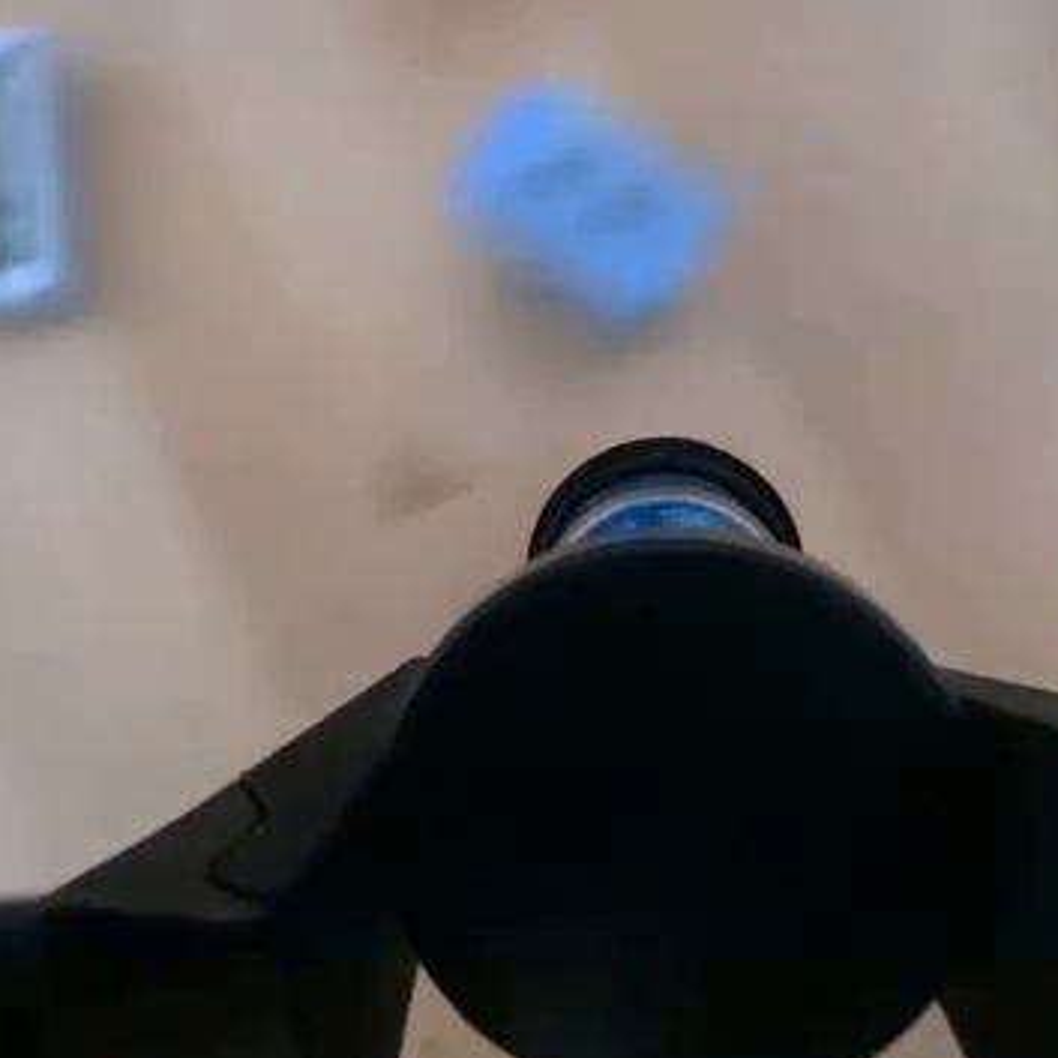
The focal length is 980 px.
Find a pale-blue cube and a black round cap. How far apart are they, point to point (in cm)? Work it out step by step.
Pale-blue cube: pixel (594, 196), depth ≈ 23.5 cm
Black round cap: pixel (660, 747), depth ≈ 7.5 cm
Gap in the image plane ≈ 9.9 cm
Depth gap = 23.5 - 7.5 = 16.0 cm
Straight-line distance = √(gap in the image plane² + depth gap²) = √(9.9² + 16.0²) = 18.8 cm
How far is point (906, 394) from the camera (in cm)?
24.2
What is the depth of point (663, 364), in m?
0.242
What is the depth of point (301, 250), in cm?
24.1
